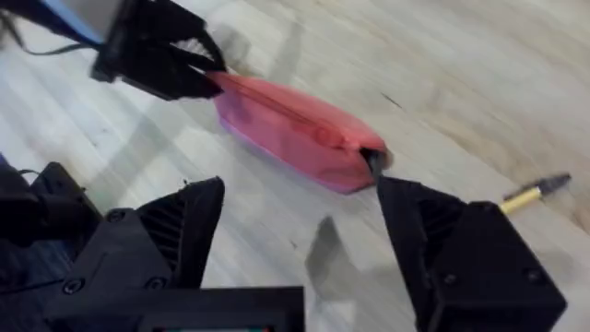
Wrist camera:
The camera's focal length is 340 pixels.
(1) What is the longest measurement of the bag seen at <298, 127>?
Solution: It's 19.6 centimetres long.
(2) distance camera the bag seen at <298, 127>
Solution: Close to 34.3 centimetres.
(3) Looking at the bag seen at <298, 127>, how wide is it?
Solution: Around 8.0 centimetres, I'd say.
